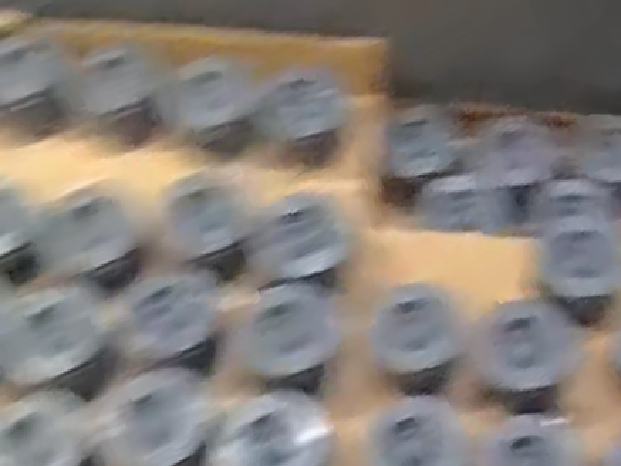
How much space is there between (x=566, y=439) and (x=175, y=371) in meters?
0.37

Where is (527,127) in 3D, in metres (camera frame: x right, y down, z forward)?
(0.261, -0.127, 1.333)

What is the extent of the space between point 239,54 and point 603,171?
46.3cm

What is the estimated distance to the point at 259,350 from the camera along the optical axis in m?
1.11

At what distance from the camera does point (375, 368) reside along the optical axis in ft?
3.70

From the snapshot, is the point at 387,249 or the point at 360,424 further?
the point at 387,249

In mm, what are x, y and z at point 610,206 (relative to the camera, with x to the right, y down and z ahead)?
(340, -29, 1252)

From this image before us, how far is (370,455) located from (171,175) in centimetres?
34.9

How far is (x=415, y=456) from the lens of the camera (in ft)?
3.41

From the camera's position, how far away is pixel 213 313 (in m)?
1.12

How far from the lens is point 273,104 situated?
1180 millimetres

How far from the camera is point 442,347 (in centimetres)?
108.1

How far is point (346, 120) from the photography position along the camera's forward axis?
1196 millimetres

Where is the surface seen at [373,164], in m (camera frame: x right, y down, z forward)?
(0.067, -0.074, 1.212)

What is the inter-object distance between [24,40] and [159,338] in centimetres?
35.8

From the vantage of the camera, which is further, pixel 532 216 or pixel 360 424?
pixel 532 216

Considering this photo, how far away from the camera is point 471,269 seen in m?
1.15

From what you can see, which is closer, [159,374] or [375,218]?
[159,374]

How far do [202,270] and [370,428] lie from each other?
229mm

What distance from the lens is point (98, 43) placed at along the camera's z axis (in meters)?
1.19

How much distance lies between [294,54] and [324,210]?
0.547ft
